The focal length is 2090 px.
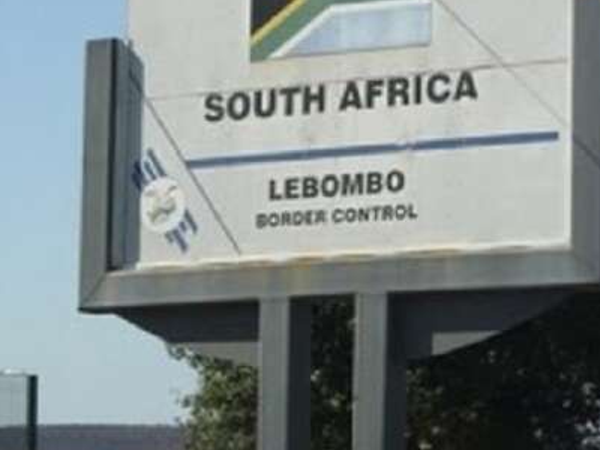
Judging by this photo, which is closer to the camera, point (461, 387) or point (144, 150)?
point (144, 150)

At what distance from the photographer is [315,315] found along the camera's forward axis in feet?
84.3

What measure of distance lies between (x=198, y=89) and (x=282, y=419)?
2607 mm

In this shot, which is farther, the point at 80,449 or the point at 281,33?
the point at 80,449

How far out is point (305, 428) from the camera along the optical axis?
1582 centimetres

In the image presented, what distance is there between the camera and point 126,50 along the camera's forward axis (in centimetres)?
1640

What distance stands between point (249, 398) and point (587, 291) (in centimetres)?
1317

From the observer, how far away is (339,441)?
26.2 meters

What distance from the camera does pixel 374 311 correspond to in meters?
15.2

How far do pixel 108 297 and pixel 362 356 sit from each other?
217cm

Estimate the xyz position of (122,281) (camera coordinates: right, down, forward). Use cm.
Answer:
(-137, 43, 1618)

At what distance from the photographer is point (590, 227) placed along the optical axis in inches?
565

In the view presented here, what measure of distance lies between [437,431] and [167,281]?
11099 millimetres

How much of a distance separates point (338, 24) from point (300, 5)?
35cm

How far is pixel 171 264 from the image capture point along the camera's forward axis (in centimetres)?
1608

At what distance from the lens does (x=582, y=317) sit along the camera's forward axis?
1017 inches

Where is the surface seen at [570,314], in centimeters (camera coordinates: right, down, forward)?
(334, 110, 2578)

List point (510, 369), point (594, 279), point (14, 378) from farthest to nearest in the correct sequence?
point (510, 369) → point (14, 378) → point (594, 279)

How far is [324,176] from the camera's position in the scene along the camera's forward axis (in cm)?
1544

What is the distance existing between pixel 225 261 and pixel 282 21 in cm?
186

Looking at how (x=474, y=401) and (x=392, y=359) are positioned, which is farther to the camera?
(x=474, y=401)

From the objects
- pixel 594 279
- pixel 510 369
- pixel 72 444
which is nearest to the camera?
pixel 594 279

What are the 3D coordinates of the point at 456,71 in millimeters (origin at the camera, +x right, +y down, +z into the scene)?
(1123, -1101, 14960)
